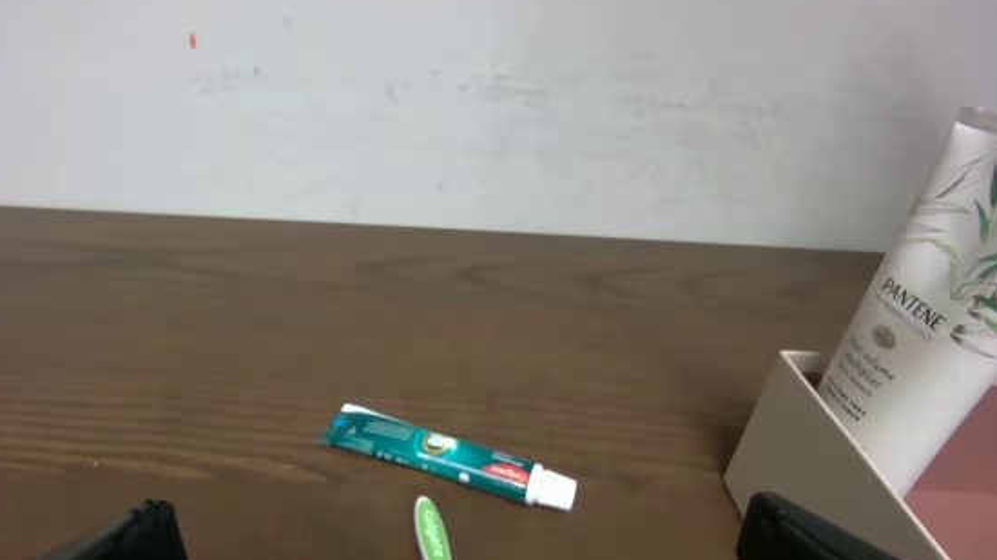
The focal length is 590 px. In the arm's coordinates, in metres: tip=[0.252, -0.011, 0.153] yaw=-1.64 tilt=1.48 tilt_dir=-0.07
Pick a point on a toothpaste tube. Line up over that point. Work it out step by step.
Toothpaste tube: pixel (367, 434)
Going straight down, the gripper lands: below the picture
Error right in the picture ≈ -0.032 m
Error up in the picture ≈ 0.188 m
Picture right, in the arm's axes = (cos(yaw), sin(yaw)) = (cos(-1.64), sin(-1.64)) = (-0.069, -0.998)
Picture up, in the arm's axes = (-sin(yaw), cos(yaw)) = (0.998, -0.069)
Move = error right × picture right + error up × picture up = -0.032 × (-0.069, -0.998) + 0.188 × (0.998, -0.069) = (0.190, 0.019) m
New position = tip + move = (0.252, -0.011) + (0.190, 0.019) = (0.442, 0.008) m
Distance to move = √(0.190² + 0.019²) = 0.191 m
Lined up before the move (within 0.02 m)? 0.191 ≥ 0.02, so no
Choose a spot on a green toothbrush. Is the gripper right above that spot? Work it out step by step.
Green toothbrush: pixel (428, 522)
Going straight down, the gripper lands: below the picture
Error right in the picture ≈ 0.005 m
Error up in the picture ≈ 0.125 m
Picture right, in the arm's axes = (cos(yaw), sin(yaw)) = (cos(-1.64), sin(-1.64)) = (-0.069, -0.998)
Picture up, in the arm's axes = (-sin(yaw), cos(yaw)) = (0.998, -0.069)
Move = error right × picture right + error up × picture up = 0.005 × (-0.069, -0.998) + 0.125 × (0.998, -0.069) = (0.124, -0.014) m
New position = tip + move = (0.252, -0.011) + (0.124, -0.014) = (0.376, -0.025) m
Distance to move = √(0.124² + (-0.014)²) = 0.125 m
Lined up (within 0.02 m)? 0.125 ≥ 0.02, so no
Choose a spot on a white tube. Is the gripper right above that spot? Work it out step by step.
White tube: pixel (932, 341)
Going straight down, the gripper lands: below the picture
Error right in the picture ≈ 0.189 m
Error up in the picture ≈ 0.123 m
Picture right, in the arm's axes = (cos(yaw), sin(yaw)) = (cos(-1.64), sin(-1.64)) = (-0.069, -0.998)
Picture up, in the arm's axes = (-sin(yaw), cos(yaw)) = (0.998, -0.069)
Move = error right × picture right + error up × picture up = 0.189 × (-0.069, -0.998) + 0.123 × (0.998, -0.069) = (0.110, -0.197) m
New position = tip + move = (0.252, -0.011) + (0.110, -0.197) = (0.362, -0.208) m
Distance to move = √(0.110² + (-0.197)²) = 0.226 m
Lined up (within 0.02 m)? 0.226 ≥ 0.02, so no
